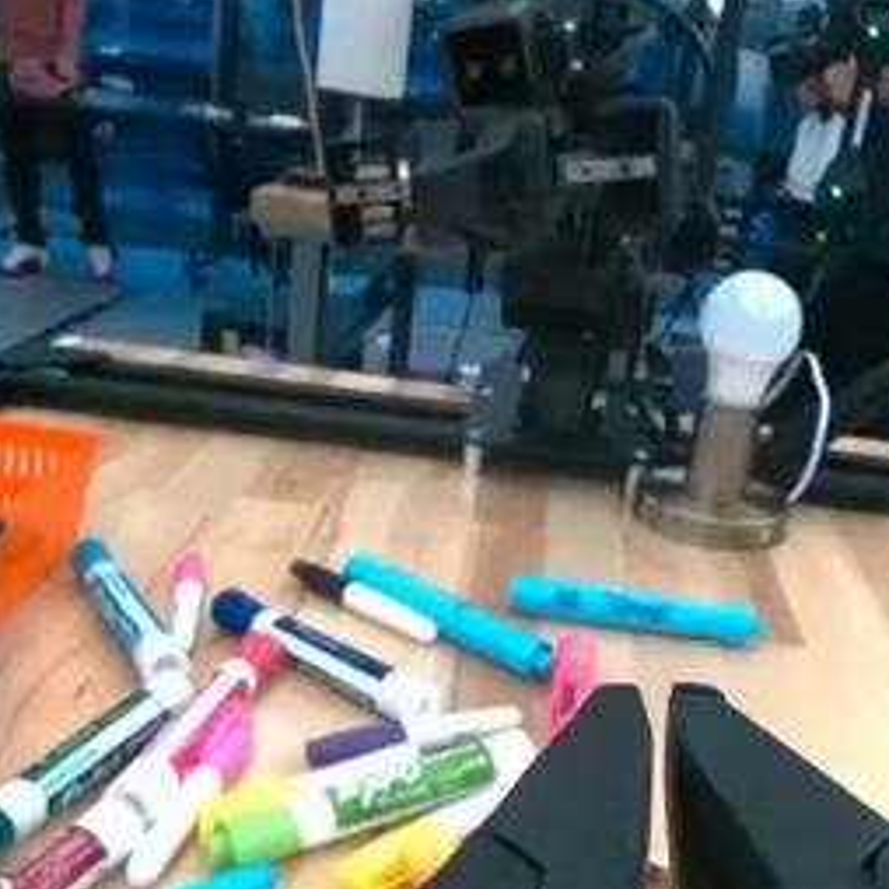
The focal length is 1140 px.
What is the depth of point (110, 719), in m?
0.39
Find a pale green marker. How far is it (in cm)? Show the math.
Location: (344, 803)
Endpoints: (209, 844), (525, 742)
Apparent span = sqrt((525 - 209)^2 + (844 - 742)^2) = 332 px
Real span: about 11.7 cm
Distance from the camera = focal length * real span / apparent span = 1140 * 11.7 / 332 = 40.2 cm
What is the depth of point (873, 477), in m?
0.77
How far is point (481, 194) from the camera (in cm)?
53.7
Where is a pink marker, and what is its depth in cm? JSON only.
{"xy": [187, 603], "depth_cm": 49.1}
